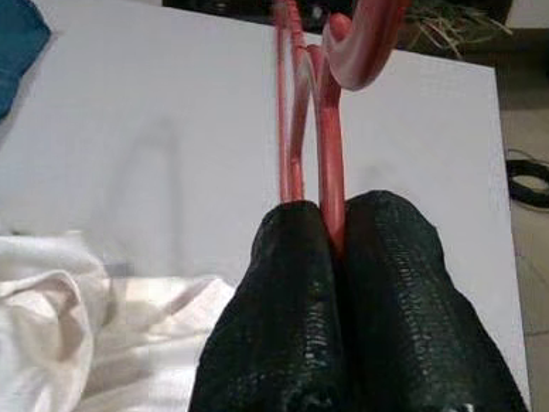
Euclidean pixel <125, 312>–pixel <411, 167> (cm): 24.4
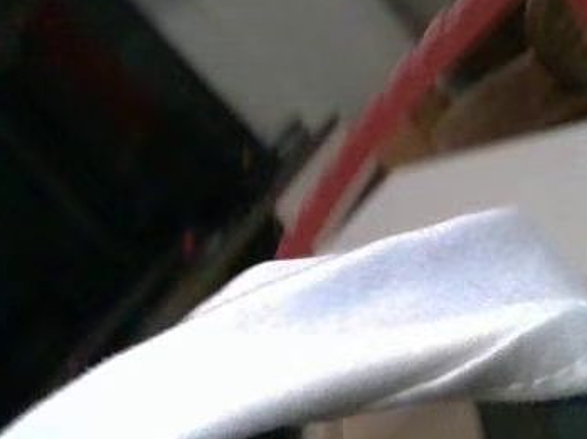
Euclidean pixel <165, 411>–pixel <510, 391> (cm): 3.2
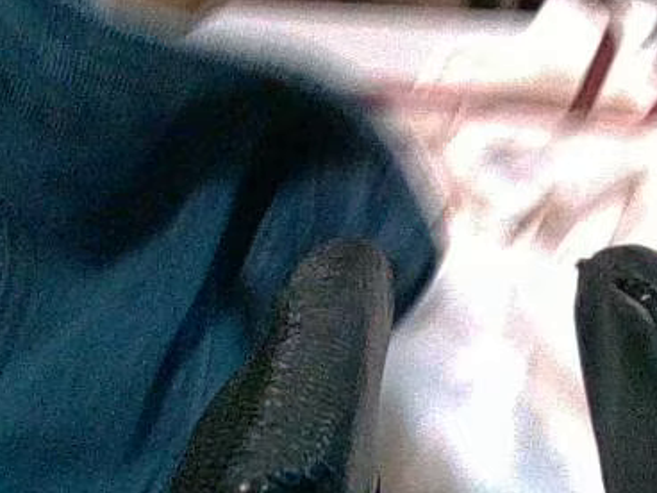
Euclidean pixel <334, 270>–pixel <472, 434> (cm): 9.5
